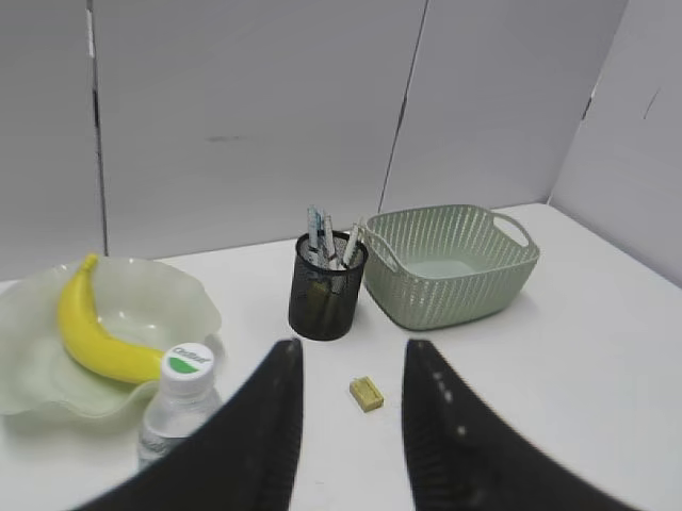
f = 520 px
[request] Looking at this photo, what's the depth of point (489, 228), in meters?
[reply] ~0.735 m
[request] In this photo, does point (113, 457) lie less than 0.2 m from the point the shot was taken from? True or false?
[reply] False
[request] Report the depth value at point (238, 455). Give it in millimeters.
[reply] ~73 mm
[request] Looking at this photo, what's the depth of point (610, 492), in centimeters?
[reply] ~47.7 cm
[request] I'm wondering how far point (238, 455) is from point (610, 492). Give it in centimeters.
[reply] ~51.8 cm
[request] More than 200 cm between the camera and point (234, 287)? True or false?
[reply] False
